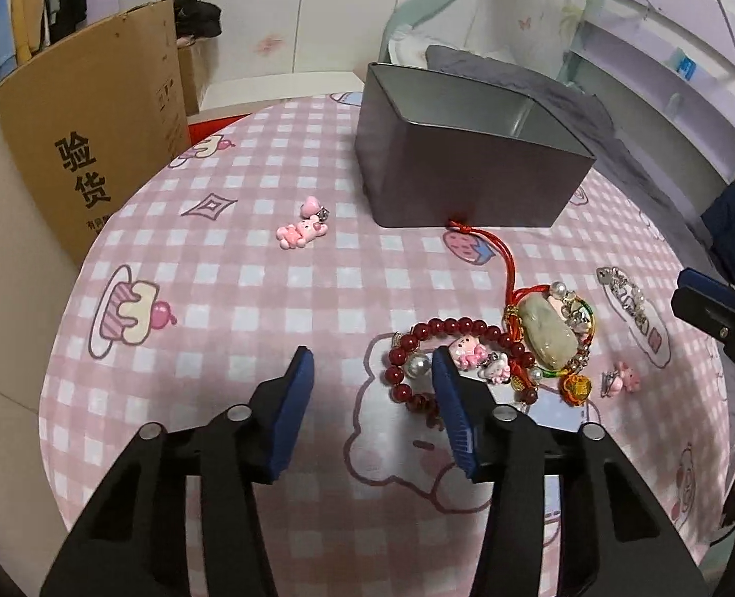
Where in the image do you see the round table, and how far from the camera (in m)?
(249, 288), 0.142 m

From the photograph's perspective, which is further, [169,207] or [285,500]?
[169,207]

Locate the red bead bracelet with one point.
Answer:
(442, 333)

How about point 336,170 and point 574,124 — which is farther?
point 574,124

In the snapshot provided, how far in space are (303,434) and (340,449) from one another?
0.015 metres

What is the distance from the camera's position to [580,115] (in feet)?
3.233

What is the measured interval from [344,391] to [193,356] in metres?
0.067

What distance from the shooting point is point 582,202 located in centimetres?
23.9

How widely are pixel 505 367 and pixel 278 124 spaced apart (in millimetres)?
240

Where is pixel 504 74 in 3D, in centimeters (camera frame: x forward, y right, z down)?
(93.9, 55.8, -90.0)

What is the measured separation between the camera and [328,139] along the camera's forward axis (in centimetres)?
21.7

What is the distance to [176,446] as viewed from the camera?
66 millimetres

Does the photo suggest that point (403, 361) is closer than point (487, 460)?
No

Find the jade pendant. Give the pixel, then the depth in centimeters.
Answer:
[545,331], 14.6 centimeters

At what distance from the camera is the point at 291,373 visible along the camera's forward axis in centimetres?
9.6

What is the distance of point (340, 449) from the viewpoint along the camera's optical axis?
11.2cm

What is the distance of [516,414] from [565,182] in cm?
16.5

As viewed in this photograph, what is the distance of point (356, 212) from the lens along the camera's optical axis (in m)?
0.179

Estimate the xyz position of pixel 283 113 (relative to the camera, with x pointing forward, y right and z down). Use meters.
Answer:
(0.234, -0.075, -0.161)

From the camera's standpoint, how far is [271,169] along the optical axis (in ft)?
0.622
